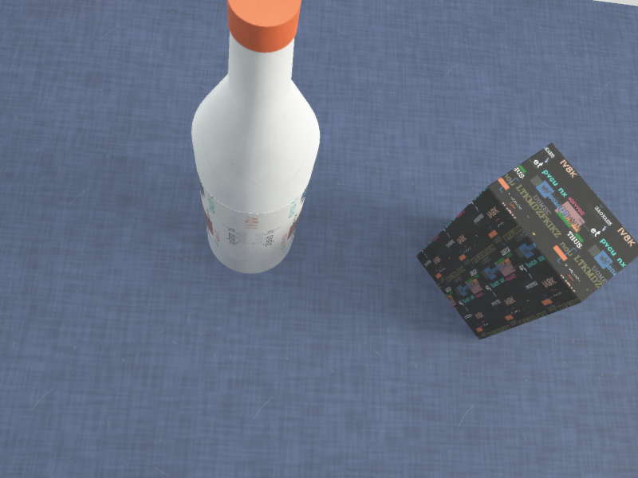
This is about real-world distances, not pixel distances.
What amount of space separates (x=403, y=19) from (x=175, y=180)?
0.299 m

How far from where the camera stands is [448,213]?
0.549 meters

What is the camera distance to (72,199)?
19.91 inches

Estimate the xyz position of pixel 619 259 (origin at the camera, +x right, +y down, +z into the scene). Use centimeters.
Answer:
(19.5, 1.3, 37.3)

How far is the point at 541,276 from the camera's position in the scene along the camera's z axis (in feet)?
1.249

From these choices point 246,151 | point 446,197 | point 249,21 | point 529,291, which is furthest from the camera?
point 446,197

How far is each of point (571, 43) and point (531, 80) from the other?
0.074 meters

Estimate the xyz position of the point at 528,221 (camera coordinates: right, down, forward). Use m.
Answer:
(0.136, -0.012, 0.373)

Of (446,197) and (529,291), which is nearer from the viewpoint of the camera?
(529,291)

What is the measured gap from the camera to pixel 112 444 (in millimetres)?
449

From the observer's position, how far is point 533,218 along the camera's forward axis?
0.374 m

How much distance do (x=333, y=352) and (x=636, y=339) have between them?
285mm

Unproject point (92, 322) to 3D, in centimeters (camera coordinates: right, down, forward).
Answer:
(-18.8, 6.9, 47.5)

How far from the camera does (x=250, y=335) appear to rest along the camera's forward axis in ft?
1.604

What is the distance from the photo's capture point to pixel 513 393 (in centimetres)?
50.3

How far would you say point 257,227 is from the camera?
390mm

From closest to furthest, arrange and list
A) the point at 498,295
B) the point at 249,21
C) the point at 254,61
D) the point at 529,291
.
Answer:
1. the point at 249,21
2. the point at 254,61
3. the point at 529,291
4. the point at 498,295

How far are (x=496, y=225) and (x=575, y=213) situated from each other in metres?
0.050

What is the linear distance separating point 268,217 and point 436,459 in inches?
10.13

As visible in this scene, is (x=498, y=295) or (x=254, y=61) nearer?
(x=254, y=61)

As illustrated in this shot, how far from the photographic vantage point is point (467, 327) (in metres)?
0.516

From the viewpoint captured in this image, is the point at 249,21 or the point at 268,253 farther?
the point at 268,253

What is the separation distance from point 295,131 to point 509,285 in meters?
0.209
